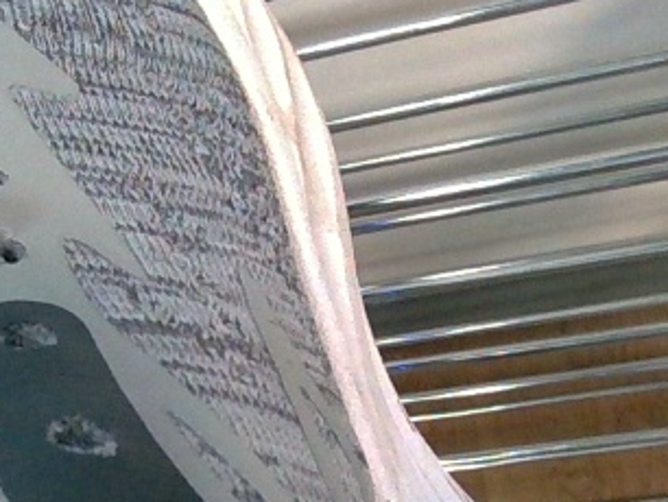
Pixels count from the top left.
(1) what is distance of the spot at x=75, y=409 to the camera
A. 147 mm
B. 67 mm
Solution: B
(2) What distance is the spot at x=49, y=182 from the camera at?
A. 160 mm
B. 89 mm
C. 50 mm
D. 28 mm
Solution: B
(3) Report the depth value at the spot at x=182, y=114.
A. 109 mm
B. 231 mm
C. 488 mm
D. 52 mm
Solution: A
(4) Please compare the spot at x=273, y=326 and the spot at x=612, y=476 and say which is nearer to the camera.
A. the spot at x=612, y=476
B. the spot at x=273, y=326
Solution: B
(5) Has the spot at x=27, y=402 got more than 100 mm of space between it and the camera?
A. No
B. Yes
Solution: A
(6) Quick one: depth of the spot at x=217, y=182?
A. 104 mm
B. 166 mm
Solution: A
